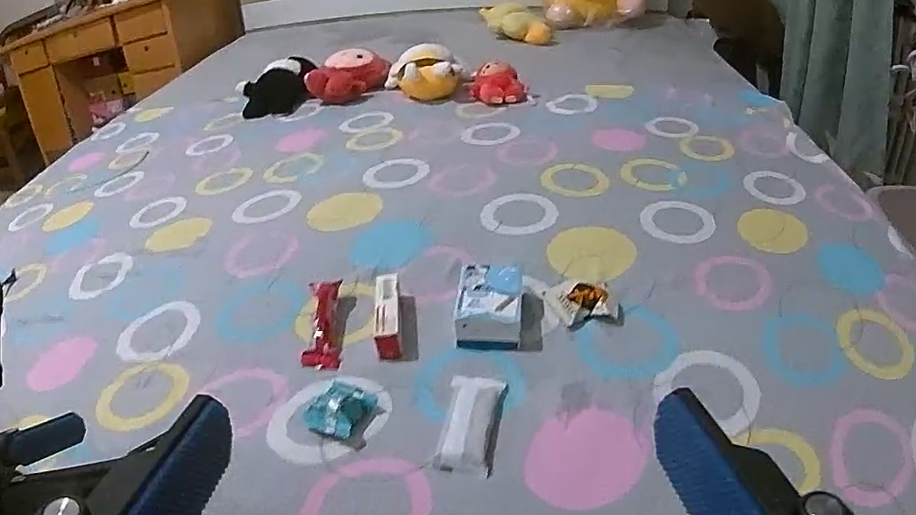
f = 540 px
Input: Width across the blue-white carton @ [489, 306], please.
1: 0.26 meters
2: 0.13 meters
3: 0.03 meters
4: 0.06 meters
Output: 4
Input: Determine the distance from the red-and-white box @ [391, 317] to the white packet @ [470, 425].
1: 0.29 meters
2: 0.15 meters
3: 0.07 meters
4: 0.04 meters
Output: 2
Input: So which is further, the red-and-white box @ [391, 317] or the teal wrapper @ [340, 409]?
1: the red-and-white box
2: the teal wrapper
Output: 1
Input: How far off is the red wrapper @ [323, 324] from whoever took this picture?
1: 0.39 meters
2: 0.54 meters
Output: 2
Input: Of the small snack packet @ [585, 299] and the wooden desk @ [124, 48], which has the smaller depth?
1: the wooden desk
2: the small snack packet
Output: 2
